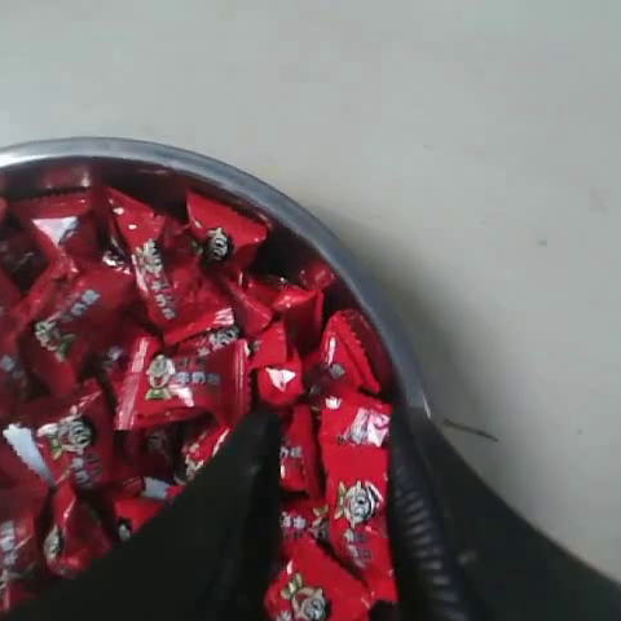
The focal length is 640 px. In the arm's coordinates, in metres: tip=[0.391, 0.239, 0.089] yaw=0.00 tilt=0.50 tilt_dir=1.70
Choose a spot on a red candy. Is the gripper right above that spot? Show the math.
Red candy: at (312, 588)
Spot straight below the gripper: (349, 418)
Error right in the picture ≈ -0.011 m
Error up in the picture ≈ -0.051 m
Picture right, in the arm's axes = (cos(yaw), sin(yaw)) = (cos(0.00), sin(0.00)) = (1.000, 0.000)
Picture up, in the arm's axes = (-sin(yaw), cos(yaw)) = (0.000, 1.000)
Move = error right * picture right + error up * picture up = -0.011 * (1.000, 0.000) + (-0.051) * (0.000, 1.000) = (-0.011, -0.051) m
Target = tip + move = (0.391, 0.239) + (-0.011, -0.051) = (0.380, 0.188) m
Distance to move = sqrt((-0.011)^2 + (-0.051)^2) = 0.052 m
Lined up (within 0.02 m)? 0.052 >= 0.02, so no
